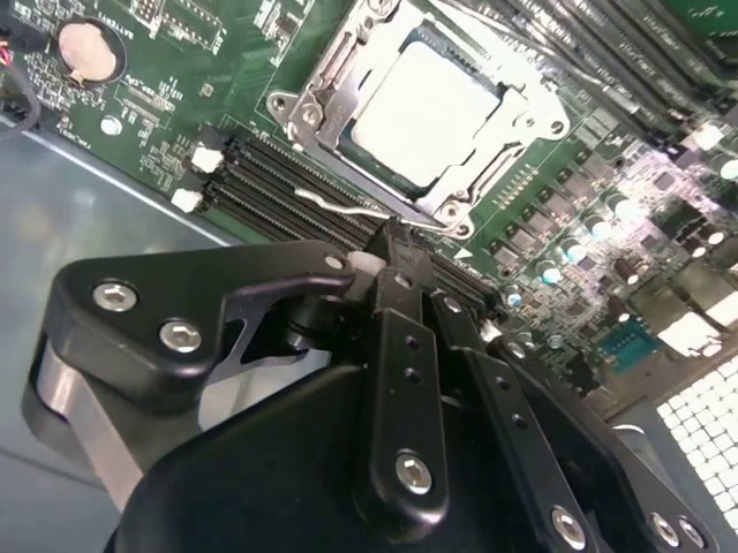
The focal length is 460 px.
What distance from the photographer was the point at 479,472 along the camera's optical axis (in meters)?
0.076

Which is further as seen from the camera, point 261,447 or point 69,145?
point 69,145

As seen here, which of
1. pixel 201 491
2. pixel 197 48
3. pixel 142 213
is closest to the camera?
pixel 201 491

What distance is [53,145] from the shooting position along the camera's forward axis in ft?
0.597

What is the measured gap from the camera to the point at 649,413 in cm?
21.1

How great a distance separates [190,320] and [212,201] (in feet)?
0.421

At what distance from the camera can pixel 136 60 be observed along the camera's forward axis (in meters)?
0.170

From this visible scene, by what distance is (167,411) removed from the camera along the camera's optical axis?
6.9 centimetres

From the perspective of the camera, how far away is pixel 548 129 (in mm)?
177

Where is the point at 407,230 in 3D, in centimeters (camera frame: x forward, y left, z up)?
(15.9, -1.4, 1.5)

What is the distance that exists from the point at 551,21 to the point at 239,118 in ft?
0.393

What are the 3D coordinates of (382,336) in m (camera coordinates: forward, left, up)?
(0.090, -0.003, -0.012)

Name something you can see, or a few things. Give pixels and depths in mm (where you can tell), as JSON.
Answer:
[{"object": "cpu cover", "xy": [324, 100], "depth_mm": 172}, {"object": "thin wire locking lever", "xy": [333, 206]}]

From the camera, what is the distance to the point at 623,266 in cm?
20.6

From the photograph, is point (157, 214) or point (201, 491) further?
point (157, 214)

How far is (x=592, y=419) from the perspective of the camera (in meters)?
0.103

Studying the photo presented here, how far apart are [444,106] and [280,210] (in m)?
0.080

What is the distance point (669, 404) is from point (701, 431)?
1.9 cm
